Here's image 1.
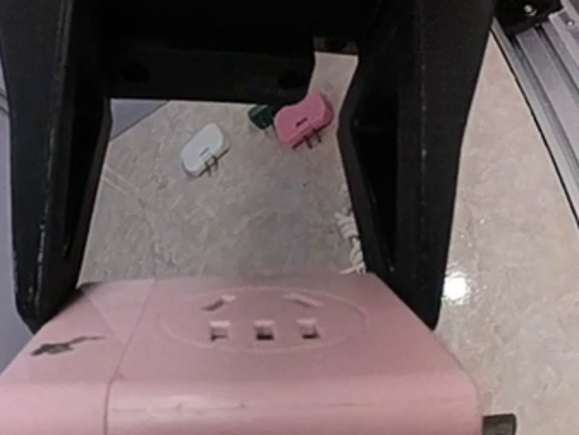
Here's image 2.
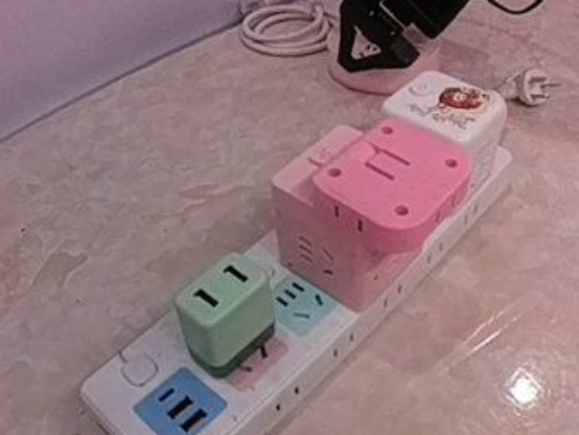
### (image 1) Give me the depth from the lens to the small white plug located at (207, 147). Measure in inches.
Around 30.6 inches

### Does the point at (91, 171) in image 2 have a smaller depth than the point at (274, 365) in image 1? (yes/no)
No

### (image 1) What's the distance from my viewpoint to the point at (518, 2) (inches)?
Around 22.8 inches

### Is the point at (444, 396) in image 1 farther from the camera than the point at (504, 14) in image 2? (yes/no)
No

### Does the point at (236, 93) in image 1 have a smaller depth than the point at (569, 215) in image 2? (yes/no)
Yes

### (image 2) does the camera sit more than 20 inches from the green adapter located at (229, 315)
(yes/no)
No

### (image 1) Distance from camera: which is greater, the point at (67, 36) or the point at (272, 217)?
The point at (272, 217)

